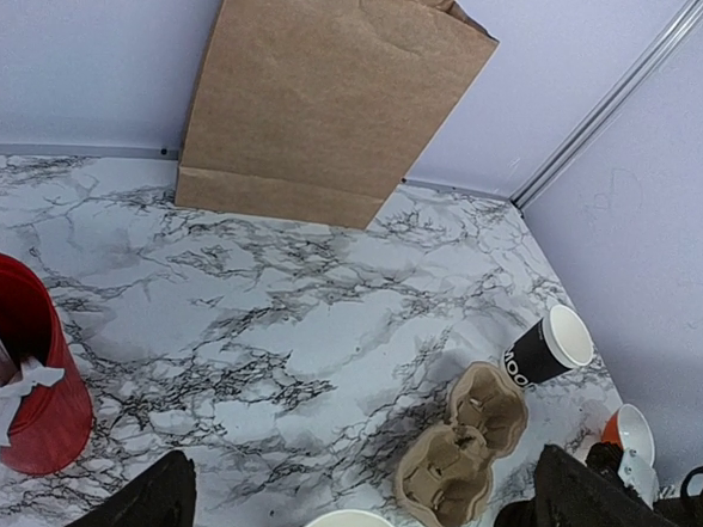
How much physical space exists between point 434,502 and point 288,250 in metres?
0.33

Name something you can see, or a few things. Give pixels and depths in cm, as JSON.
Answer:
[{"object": "brown cardboard cup carrier", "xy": [462, 455], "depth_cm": 36.4}, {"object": "similar black cup", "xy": [543, 354], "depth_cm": 44.8}, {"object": "red holder", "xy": [63, 423], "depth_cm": 20.1}, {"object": "brown paper bag", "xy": [323, 91], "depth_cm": 35.8}]

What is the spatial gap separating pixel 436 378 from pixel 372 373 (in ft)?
0.29

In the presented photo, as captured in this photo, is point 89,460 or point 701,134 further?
point 701,134

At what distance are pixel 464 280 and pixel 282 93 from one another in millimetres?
388

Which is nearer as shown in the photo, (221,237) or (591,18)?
(221,237)

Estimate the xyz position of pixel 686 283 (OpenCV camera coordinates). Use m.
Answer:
(0.620, 0.037, 0.568)

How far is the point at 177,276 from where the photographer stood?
0.39 m

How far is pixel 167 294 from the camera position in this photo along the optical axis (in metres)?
0.37

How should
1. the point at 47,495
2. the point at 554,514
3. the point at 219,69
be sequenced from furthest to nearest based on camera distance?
the point at 219,69, the point at 47,495, the point at 554,514

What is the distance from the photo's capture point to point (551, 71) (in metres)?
0.59

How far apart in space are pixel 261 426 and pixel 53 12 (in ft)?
1.58

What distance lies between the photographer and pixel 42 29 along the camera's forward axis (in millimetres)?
300

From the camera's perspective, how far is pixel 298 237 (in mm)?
499

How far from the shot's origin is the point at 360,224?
1.803ft

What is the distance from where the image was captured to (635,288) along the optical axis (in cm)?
66.2

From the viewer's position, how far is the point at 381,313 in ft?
1.59

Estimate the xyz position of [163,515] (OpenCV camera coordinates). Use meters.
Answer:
(-0.045, 0.060, 0.076)
